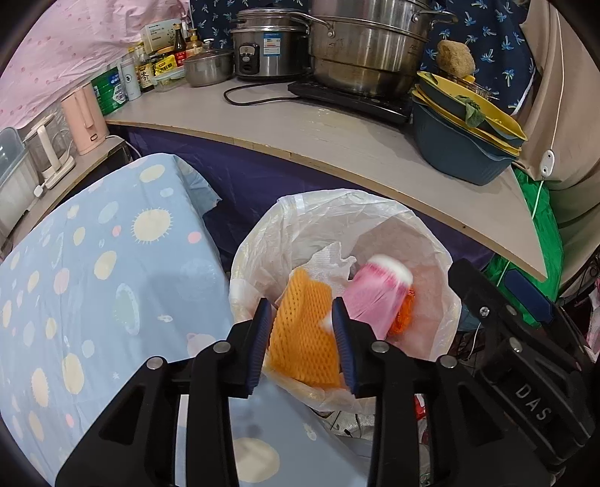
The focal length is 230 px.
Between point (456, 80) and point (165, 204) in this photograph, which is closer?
point (165, 204)

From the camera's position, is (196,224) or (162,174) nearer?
(196,224)

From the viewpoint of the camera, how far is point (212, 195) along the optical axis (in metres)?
0.518

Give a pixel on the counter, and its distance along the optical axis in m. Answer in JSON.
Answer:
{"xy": [337, 142], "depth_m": 0.357}

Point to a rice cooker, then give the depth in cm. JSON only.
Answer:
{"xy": [268, 49], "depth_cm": 47.6}

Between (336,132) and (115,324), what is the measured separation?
451 millimetres

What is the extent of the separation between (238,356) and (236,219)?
0.653m

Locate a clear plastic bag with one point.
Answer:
[438, 262]

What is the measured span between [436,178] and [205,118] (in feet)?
1.527

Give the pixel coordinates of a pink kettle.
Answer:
(84,120)

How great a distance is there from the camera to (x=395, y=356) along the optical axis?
68mm

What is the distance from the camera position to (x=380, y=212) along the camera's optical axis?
0.287 metres

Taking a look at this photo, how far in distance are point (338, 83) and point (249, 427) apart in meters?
0.587

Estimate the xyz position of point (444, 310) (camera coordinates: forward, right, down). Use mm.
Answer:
(212, 160, 75)

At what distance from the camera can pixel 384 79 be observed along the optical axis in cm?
37.5

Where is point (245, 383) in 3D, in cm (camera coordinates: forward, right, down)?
(6.2, -1.8, 4.5)

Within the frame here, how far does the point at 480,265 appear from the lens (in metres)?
0.401

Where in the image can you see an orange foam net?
[303,337]

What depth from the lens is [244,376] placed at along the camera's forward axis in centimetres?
6.5

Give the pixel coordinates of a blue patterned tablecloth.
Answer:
(93, 281)

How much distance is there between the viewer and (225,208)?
672 mm

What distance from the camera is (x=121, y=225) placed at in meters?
0.271

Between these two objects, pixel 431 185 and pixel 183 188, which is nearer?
pixel 431 185
